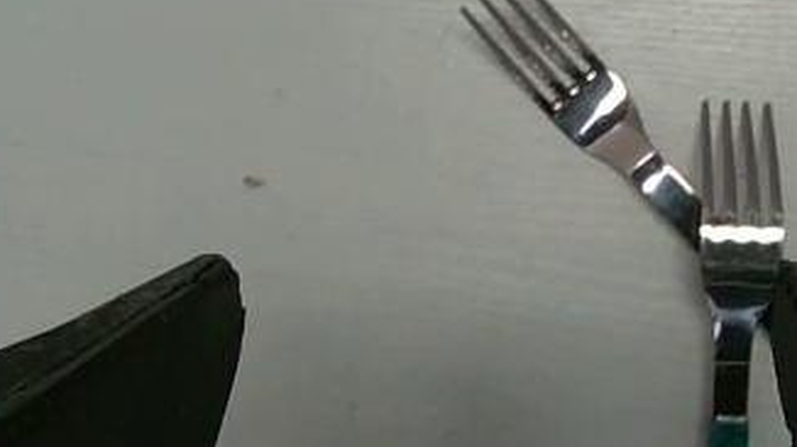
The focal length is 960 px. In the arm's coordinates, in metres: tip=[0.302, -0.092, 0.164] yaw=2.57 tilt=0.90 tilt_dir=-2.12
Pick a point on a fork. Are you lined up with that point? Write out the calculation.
Fork: pixel (546, 57)
Where the gripper would land if it went straight down: (538, 236)
Gap right in the picture ≈ 0.002 m
Gap up in the picture ≈ 0.056 m
Picture right, in the arm's axes = (cos(yaw), sin(yaw)) = (cos(2.57), sin(2.57)) = (-0.841, 0.541)
Picture up, in the arm's axes = (-sin(yaw), cos(yaw)) = (-0.541, -0.841)
Move = gap right × picture right + gap up × picture up = 0.002 × (-0.841, 0.541) + 0.056 × (-0.541, -0.841) = (-0.032, -0.046) m
Goal = tip + move = (0.302, -0.092) + (-0.032, -0.046) = (0.270, -0.138) m
Length of the move = √((-0.032)² + (-0.046)²) = 0.056 m
Lined up (within 0.02 m)? 0.056 ≥ 0.02, so no
